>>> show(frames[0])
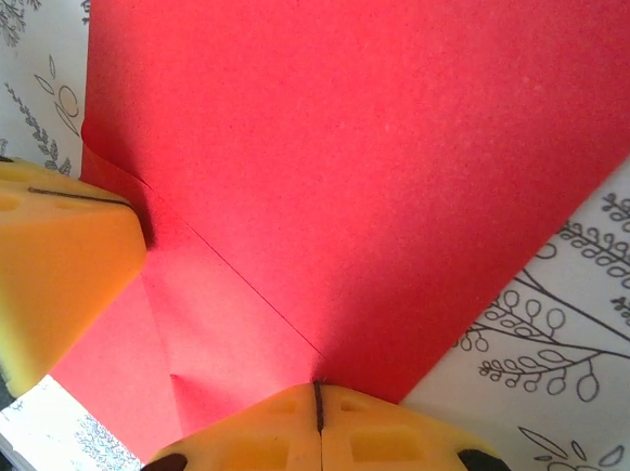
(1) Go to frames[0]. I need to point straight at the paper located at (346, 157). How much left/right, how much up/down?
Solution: right 0.4cm and up 5.5cm
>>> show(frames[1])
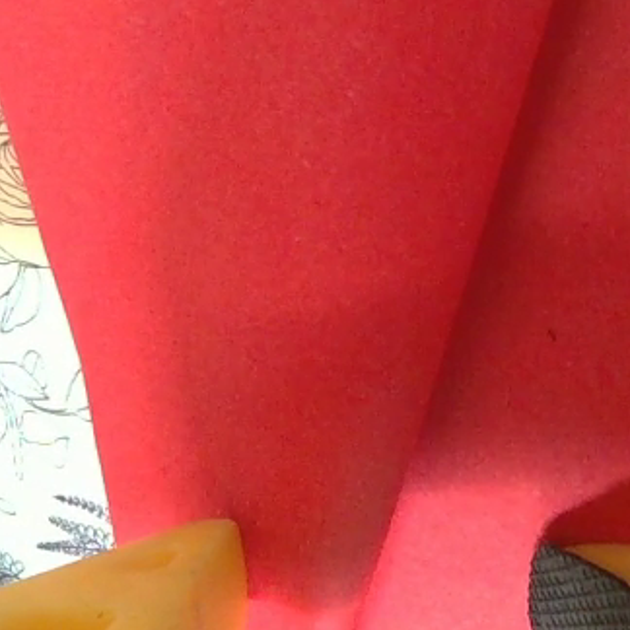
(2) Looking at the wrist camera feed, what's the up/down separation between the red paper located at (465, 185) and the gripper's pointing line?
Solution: up 5.0cm
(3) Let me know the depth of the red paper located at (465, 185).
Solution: about 6.4cm
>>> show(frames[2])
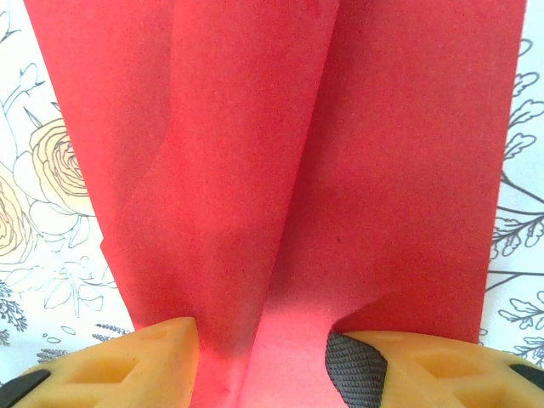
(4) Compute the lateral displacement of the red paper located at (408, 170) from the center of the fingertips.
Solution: right 2.3cm
